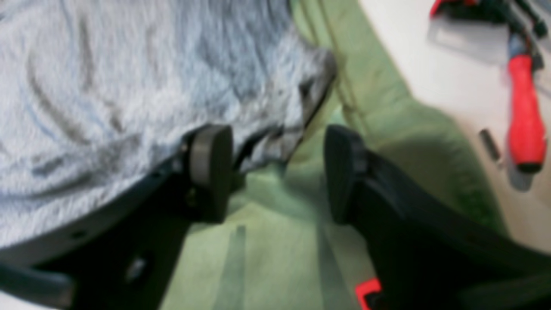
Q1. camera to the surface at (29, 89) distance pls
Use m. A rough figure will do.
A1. About 0.23 m.

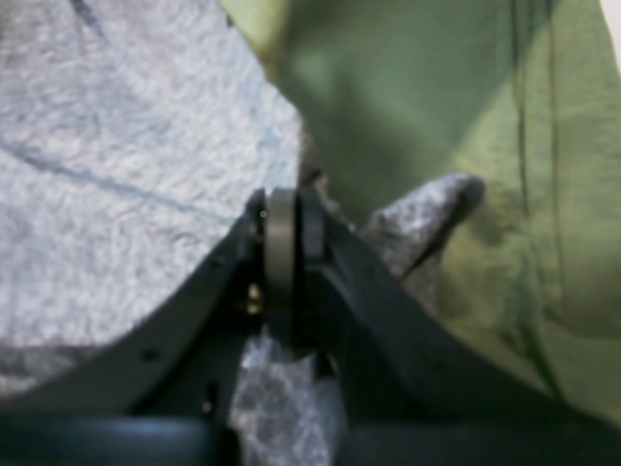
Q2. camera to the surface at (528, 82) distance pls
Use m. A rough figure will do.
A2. About 0.17 m.

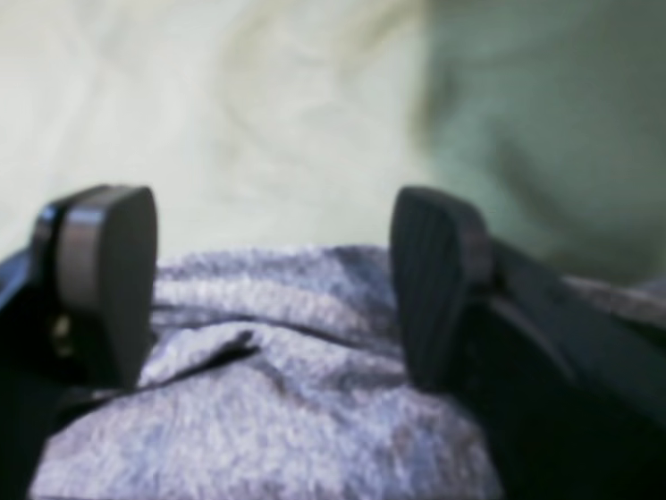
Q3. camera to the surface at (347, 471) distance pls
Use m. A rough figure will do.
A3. About 0.14 m.

